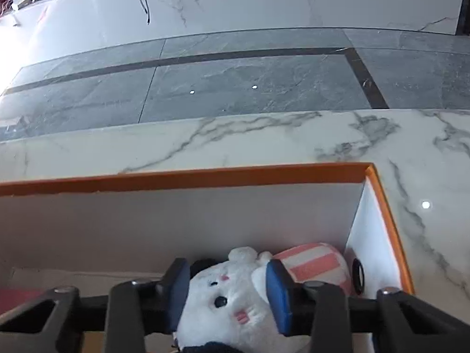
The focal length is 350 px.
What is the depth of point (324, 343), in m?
0.065
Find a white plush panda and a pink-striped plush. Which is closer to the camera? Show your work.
White plush panda: pixel (223, 309), depth ~ 16.7 cm
Pink-striped plush: pixel (312, 264), depth ~ 19.3 cm
Depths: 16.7 < 19.3
Closer to the camera: white plush panda
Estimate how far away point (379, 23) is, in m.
1.321
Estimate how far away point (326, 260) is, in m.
0.195
